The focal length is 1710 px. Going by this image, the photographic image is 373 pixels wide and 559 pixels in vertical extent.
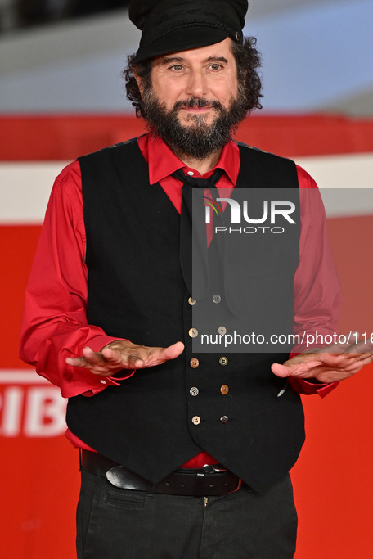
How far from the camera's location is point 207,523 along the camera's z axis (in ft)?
10.8

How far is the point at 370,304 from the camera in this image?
203 inches

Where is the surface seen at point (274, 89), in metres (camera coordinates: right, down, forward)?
(0.70, -1.51, 13.57)

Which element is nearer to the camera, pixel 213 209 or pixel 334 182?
pixel 213 209

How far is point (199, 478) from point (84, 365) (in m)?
0.40

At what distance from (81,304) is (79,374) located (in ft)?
0.81

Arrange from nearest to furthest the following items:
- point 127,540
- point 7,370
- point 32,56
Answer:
point 127,540
point 7,370
point 32,56

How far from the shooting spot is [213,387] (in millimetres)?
3278

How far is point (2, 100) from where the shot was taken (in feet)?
39.9

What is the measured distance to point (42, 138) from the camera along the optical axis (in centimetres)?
569

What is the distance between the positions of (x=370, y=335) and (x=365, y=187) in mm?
2146

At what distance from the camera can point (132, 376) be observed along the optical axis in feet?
10.9

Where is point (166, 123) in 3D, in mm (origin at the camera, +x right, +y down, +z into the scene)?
(-40, -307, 3374)

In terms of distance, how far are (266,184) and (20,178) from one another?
1933 mm

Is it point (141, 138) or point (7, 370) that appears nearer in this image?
point (141, 138)

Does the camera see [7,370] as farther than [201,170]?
Yes

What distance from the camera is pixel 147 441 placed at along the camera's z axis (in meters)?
3.24

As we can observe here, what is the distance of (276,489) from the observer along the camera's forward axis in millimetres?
3458

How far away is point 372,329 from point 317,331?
130cm

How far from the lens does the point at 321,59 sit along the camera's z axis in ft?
45.9

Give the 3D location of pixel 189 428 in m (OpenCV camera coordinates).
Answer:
(0.01, 0.28, 3.24)

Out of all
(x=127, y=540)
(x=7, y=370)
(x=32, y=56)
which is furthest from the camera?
(x=32, y=56)

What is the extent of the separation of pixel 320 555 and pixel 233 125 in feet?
6.88
